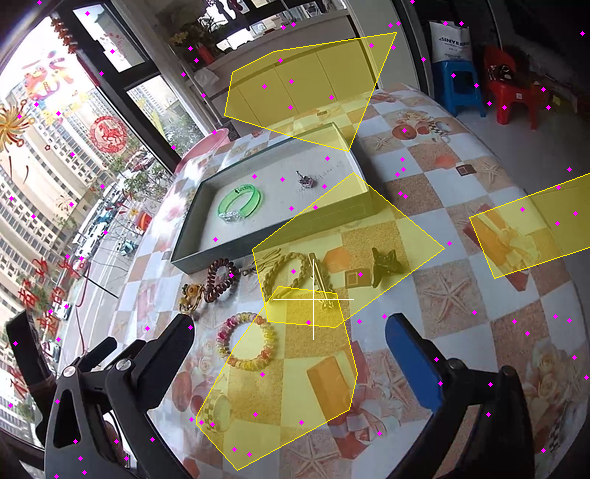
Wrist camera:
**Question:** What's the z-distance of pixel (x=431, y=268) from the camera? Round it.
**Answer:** 0.18 meters

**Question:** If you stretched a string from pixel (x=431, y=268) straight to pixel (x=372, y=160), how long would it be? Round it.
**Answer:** 0.19 meters

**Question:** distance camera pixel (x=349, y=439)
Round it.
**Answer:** 0.13 meters

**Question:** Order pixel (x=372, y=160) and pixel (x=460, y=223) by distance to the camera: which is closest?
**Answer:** pixel (x=460, y=223)

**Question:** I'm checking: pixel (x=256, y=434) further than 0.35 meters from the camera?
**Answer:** no

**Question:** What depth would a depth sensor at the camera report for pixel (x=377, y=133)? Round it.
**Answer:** 0.33 meters

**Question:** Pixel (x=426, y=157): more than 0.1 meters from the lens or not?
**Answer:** yes

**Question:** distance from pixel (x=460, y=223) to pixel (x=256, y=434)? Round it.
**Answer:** 0.29 meters

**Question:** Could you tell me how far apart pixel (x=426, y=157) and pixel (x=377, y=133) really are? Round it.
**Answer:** 0.11 meters

